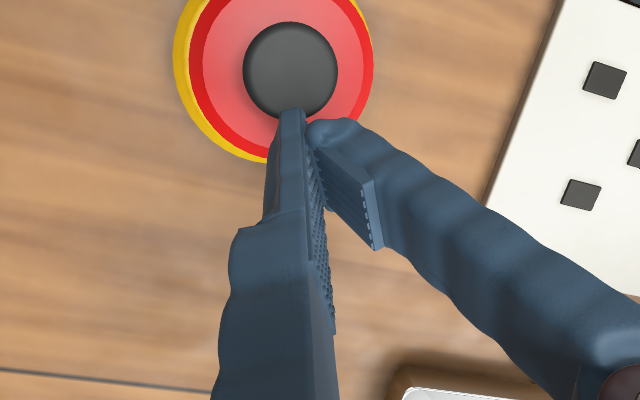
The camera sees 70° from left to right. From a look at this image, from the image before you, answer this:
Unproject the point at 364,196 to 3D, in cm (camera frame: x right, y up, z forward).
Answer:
(1.4, 0.1, 14.8)

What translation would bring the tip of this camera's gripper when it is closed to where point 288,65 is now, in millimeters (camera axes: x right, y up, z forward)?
(-10, 29, -15)

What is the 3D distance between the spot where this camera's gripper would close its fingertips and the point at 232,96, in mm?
46

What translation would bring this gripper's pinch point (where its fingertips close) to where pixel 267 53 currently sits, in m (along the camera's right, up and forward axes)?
(-0.018, 0.033, -0.018)

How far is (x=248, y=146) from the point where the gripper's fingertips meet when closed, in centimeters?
4.2

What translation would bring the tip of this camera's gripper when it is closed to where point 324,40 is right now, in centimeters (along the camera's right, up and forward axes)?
(0.5, 3.9, -1.5)

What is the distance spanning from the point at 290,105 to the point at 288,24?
3.2 centimetres

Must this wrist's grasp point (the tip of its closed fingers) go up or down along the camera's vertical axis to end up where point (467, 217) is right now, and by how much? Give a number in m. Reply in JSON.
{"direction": "down", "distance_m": 0.031}

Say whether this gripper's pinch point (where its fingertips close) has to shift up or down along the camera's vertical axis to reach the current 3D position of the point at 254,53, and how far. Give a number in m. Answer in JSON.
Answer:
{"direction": "up", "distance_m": 0.032}

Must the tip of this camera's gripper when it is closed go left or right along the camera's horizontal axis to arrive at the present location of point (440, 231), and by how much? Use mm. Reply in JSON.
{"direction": "right", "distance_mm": 36}

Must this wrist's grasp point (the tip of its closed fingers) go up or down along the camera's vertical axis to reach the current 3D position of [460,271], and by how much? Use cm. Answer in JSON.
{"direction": "down", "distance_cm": 4.5}

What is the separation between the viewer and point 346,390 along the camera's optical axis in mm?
376

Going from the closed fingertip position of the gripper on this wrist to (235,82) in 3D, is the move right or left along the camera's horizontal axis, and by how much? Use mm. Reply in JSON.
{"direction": "left", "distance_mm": 36}

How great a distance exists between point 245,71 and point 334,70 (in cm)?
3.7

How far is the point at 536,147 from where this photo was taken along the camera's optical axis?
0.325 m

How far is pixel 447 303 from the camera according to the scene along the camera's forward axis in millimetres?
365

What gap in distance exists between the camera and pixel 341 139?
0.165 m

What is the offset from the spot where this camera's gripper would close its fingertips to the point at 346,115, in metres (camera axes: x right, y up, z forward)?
(0.016, 0.016, 0.026)

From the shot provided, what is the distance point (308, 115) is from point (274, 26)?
1.49 inches

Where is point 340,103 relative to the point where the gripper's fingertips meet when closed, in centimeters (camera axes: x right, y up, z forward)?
(1.3, 2.1, 2.3)
